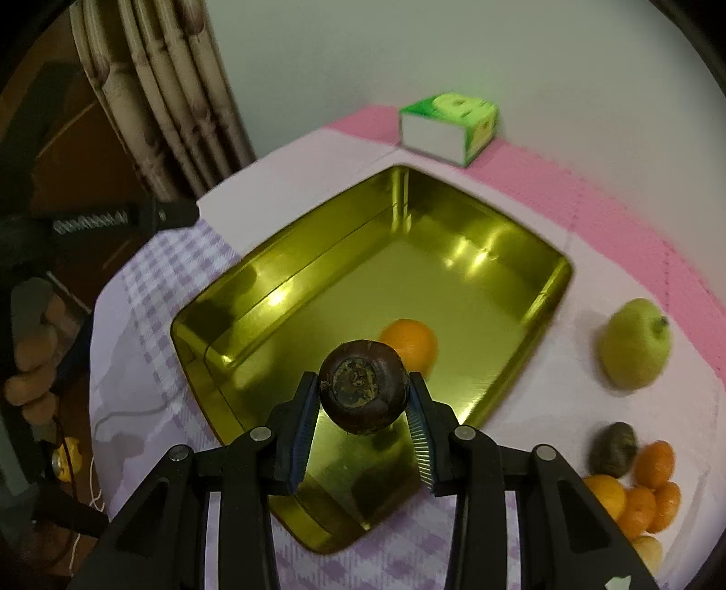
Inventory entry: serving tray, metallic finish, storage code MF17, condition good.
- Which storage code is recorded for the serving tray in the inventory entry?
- MF17
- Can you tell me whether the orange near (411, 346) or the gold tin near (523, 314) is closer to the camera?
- the orange
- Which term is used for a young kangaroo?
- A joey
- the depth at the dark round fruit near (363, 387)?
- ~103 mm
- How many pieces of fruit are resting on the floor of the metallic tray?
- One piece of fruit is resting on the floor of the tray.
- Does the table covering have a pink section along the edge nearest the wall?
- Yes, a pink section runs along the edge of the table covering nearest the wall.
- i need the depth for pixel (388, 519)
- ~124 mm
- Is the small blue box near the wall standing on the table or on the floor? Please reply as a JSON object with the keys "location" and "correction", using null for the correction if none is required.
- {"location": "on the table", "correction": "The small box is green and white, not blue."}
